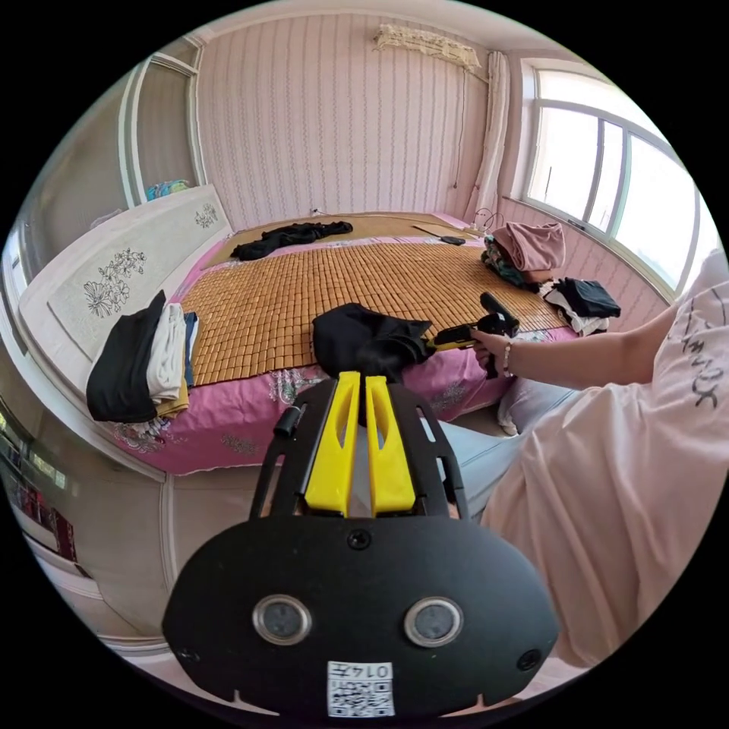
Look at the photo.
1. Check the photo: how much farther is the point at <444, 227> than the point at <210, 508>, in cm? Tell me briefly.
By about 88.0 cm.
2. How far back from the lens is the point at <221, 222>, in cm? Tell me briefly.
The camera is 146.9 cm from the point at <221, 222>.
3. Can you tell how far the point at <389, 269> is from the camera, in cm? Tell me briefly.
Around 94.7 cm.
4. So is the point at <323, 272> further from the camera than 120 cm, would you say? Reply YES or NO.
NO
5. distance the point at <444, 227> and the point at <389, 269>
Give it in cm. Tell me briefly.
Best guess: 120.1 cm.
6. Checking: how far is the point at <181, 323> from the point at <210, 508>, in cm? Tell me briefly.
About 84.6 cm apart.
